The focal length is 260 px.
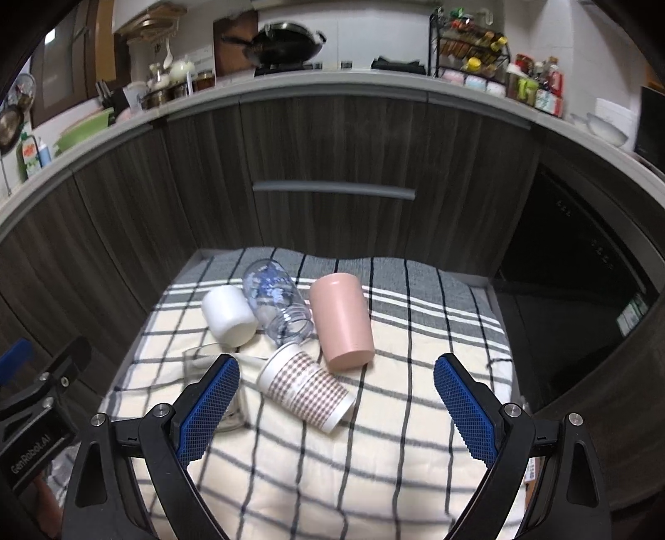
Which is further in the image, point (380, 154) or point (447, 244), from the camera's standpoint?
point (447, 244)

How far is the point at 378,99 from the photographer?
606 millimetres

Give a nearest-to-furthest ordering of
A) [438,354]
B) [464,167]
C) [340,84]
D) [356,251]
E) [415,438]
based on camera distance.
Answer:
[415,438]
[438,354]
[340,84]
[464,167]
[356,251]

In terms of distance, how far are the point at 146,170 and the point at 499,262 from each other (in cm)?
145.5

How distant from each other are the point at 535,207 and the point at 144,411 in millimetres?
1088

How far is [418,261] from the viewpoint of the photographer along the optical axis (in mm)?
1006

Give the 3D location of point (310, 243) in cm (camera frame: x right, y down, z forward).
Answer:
(-10.7, -17.4, 103.7)

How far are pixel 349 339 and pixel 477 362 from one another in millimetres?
192

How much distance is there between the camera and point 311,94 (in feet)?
2.035

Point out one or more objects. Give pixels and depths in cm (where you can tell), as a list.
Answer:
- clear blue-patterned cup (277, 303)
- pink cup (343, 322): 29.8 cm
- checked cloth (374, 457): 23.6 cm
- white cup (229, 316): 30.5 cm
- drawer handle (335, 189): 85.1 cm
- checked paper cup (306, 389): 24.1 cm

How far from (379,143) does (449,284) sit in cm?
53.4

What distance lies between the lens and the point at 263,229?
1025 mm

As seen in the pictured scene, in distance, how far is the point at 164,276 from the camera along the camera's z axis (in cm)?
94.8

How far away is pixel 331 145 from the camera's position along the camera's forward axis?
741 mm

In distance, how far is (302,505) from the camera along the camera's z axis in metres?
0.194

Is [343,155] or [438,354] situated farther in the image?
[343,155]

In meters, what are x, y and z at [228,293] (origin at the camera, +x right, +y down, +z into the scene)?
(-0.146, 0.011, 0.326)

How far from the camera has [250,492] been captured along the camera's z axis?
20.1 centimetres
